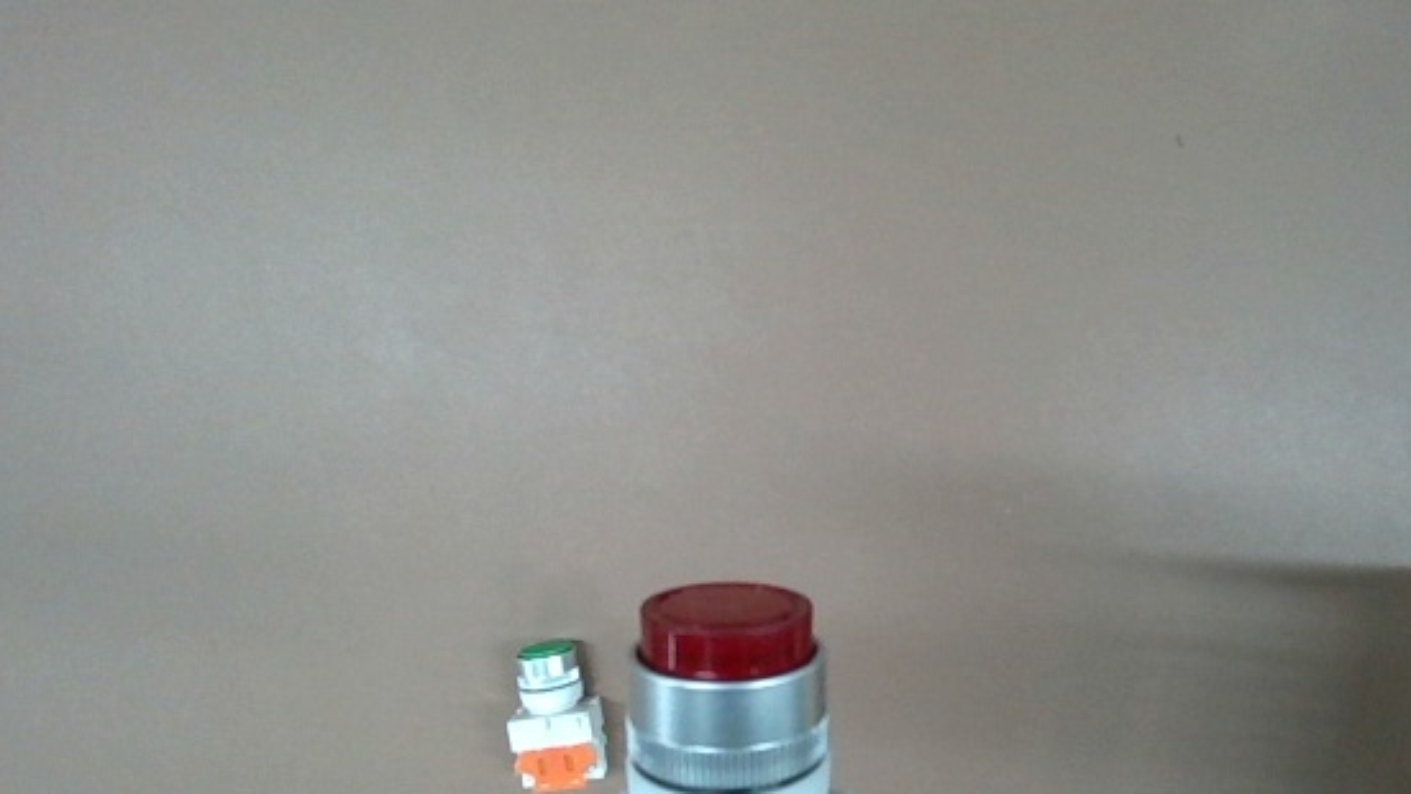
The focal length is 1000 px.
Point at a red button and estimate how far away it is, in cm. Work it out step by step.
Location: (733, 628)
Endpoints: (644, 631), (810, 631)
Span in pixels = 810 − 644 = 166 px
Physical span ≈ 2.2 cm
Depth = focal length × physical span / span in pixels = 1000 × 2.2 / 166 = 13.3 cm
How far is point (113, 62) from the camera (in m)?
0.428
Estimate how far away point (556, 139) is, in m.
0.437
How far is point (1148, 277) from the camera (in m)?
0.449
